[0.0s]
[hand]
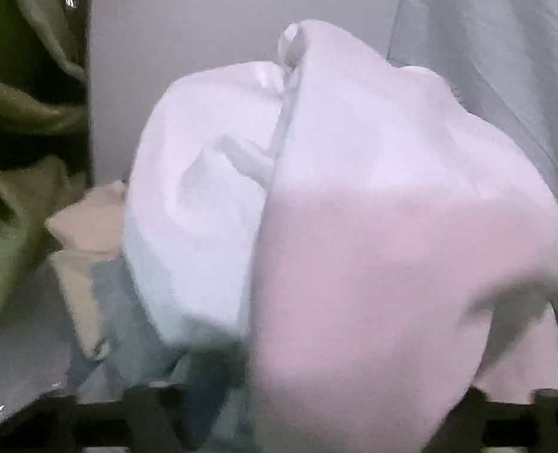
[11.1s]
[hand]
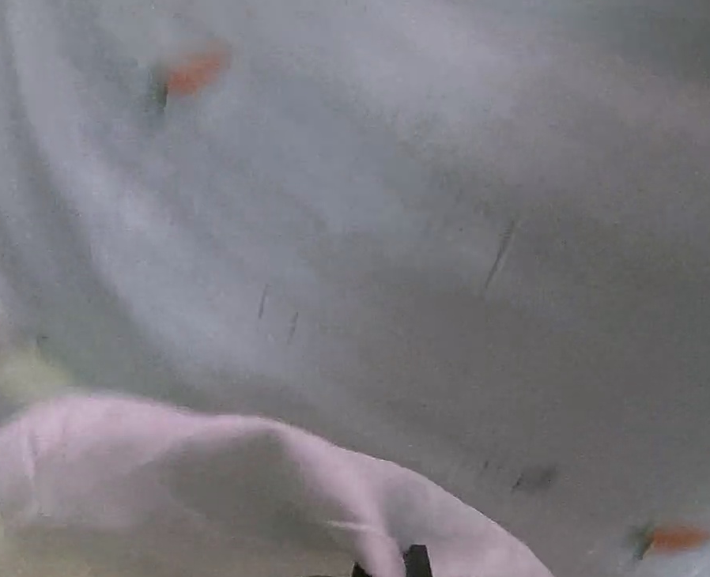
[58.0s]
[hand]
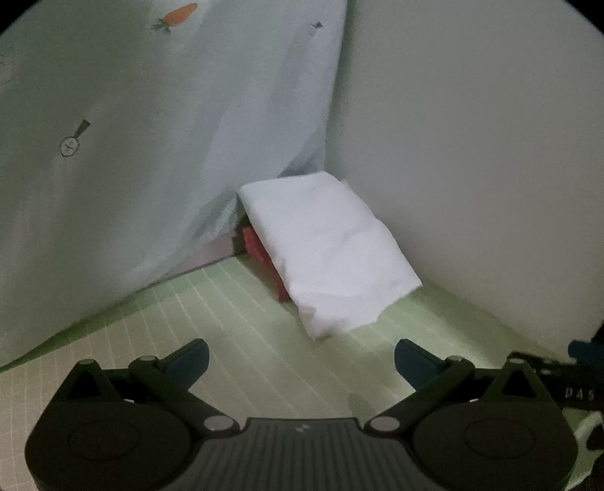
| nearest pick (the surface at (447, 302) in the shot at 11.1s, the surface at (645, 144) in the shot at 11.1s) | surface at (645, 144) in the shot at 11.1s |
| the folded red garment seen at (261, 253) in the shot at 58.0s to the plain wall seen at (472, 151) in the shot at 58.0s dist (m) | 0.444 |
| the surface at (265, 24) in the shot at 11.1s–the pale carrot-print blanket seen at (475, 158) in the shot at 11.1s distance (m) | 0.170 |
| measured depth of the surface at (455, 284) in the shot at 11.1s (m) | 0.367 |
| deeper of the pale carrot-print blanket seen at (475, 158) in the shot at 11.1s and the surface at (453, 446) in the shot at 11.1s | surface at (453, 446) in the shot at 11.1s |
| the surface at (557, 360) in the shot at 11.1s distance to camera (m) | 0.354 |
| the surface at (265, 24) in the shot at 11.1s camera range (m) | 0.368 |
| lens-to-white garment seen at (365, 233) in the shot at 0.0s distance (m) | 0.128 |
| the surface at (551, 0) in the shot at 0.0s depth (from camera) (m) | 0.376 |
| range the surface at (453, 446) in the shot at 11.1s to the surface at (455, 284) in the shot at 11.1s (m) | 0.121 |
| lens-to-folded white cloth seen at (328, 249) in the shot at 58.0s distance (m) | 0.501 |
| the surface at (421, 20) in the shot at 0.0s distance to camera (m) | 0.538 |
